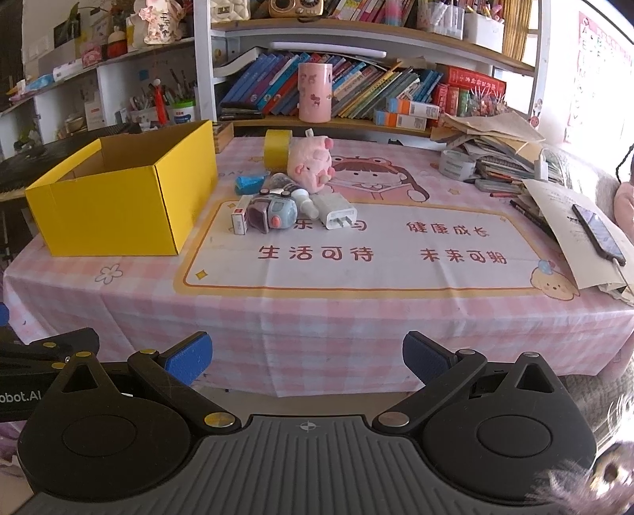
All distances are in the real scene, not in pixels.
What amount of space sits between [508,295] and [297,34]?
85.6 centimetres

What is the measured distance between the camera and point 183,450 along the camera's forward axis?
45 mm

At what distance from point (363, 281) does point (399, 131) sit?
1.941ft

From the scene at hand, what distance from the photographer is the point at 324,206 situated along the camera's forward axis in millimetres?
378

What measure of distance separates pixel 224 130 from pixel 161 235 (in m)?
0.43

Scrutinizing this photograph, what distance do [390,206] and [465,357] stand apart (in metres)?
0.38

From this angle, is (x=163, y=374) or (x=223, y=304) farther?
(x=223, y=304)

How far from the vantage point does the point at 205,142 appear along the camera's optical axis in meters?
0.40

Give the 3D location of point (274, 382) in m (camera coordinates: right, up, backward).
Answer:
(-0.041, -0.151, -0.352)

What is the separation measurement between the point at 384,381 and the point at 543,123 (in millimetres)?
875

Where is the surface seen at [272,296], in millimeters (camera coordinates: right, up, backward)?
(-34, -32, -289)

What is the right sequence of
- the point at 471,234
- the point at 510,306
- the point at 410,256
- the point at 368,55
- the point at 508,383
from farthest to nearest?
1. the point at 368,55
2. the point at 471,234
3. the point at 410,256
4. the point at 510,306
5. the point at 508,383

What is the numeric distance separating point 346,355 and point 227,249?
18.3 cm

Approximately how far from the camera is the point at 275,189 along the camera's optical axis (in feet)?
1.33

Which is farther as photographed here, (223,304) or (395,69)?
(395,69)

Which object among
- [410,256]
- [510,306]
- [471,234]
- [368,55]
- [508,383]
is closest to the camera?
[508,383]

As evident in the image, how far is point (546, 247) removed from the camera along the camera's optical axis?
37.2 centimetres

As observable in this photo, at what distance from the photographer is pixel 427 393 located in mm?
65

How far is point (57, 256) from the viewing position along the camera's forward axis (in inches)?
12.90

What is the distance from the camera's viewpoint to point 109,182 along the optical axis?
26.6 cm

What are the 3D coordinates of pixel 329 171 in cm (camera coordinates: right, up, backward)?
(3.8, 15.5, -47.9)

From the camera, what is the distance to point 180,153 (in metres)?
0.32
